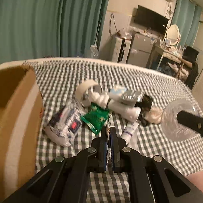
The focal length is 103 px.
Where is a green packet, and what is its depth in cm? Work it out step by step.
Pixel: (96, 118)
Edges: (88, 111), (104, 123)
Size in the image = √((104 − 88)² + (123 − 111)²) = 20 px
Real size ≈ 5.5 cm
Depth = focal length × real size ÷ size in the image = 103 × 5.5 ÷ 20 = 28.3 cm
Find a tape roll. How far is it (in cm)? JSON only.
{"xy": [86, 89], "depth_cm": 26.7}
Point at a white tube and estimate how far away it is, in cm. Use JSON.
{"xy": [129, 131], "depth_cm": 28.1}
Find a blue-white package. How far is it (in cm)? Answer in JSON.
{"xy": [64, 125], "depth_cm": 22.4}
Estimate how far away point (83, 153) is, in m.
0.07
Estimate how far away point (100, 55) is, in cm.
196.4
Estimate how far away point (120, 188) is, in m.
0.16
